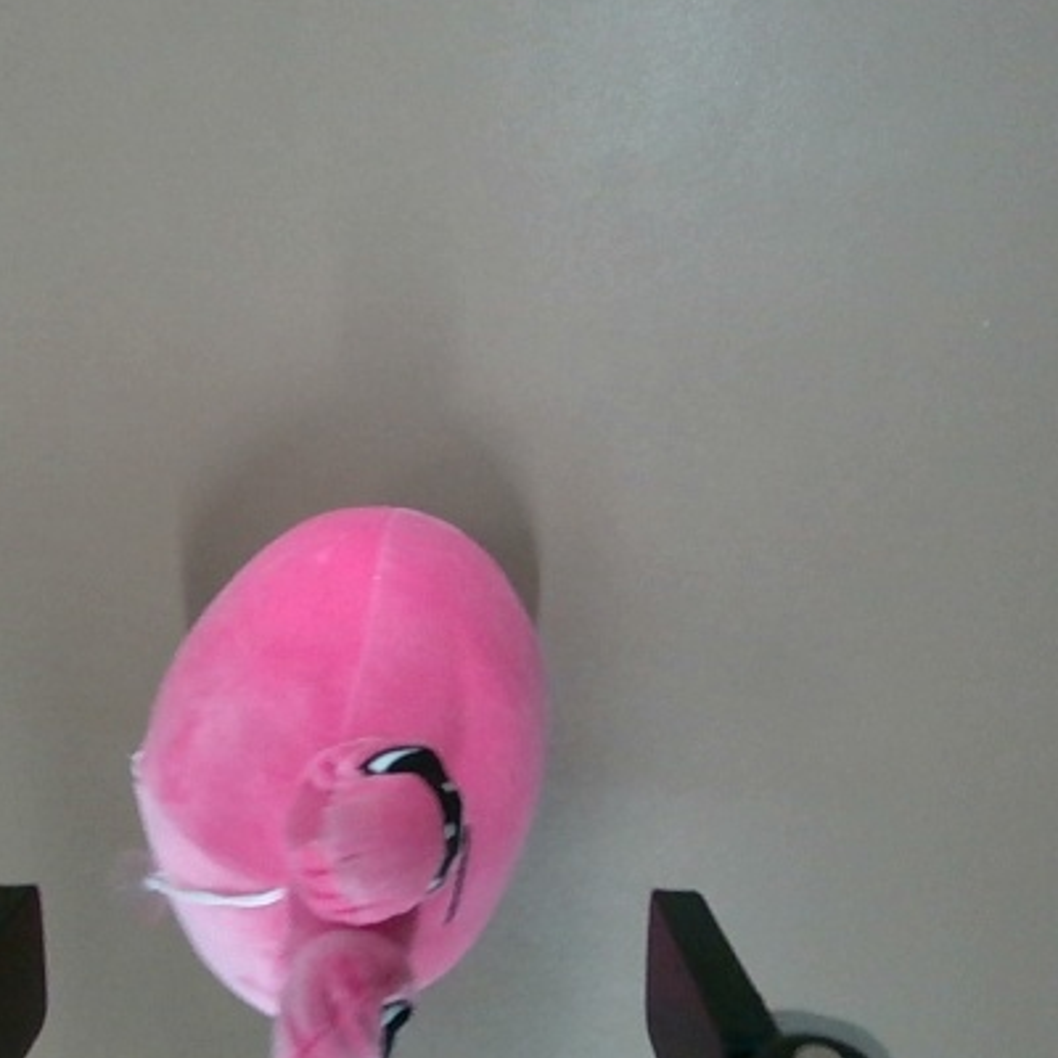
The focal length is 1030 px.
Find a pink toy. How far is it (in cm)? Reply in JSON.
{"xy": [339, 763], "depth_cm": 30.1}
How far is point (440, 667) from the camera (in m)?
0.344
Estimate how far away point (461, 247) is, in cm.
41.7
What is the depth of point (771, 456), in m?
0.416
